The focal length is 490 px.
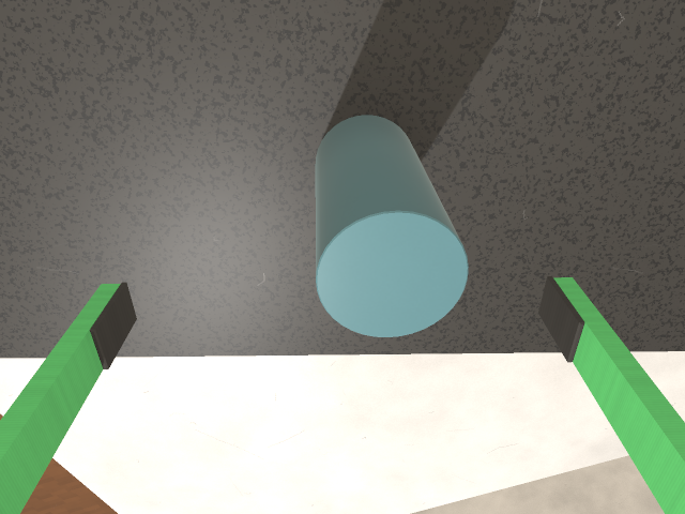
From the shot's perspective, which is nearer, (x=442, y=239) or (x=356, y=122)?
(x=442, y=239)

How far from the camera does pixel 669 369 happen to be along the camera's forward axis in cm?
28.9

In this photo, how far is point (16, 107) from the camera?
0.19 metres

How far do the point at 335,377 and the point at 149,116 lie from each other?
0.17 meters

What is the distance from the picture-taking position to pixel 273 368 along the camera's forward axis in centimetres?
27.3

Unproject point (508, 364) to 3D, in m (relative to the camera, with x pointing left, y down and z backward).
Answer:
(-0.096, 0.062, -0.280)

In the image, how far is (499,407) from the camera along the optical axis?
0.30m

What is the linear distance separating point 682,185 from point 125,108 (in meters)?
0.25

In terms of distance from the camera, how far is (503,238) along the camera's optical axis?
234mm

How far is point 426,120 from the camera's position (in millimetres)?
202

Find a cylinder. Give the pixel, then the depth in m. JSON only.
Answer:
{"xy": [382, 232], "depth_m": 0.128}

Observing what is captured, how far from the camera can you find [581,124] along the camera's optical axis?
8.11 inches

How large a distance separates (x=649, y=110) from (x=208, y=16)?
182 millimetres

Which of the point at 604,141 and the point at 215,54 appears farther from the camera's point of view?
the point at 604,141

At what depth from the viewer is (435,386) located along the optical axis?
0.29 metres

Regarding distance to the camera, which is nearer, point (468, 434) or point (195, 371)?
point (195, 371)

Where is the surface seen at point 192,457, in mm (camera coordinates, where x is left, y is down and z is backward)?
(96, 129, -311)

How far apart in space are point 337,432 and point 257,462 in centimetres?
5.9
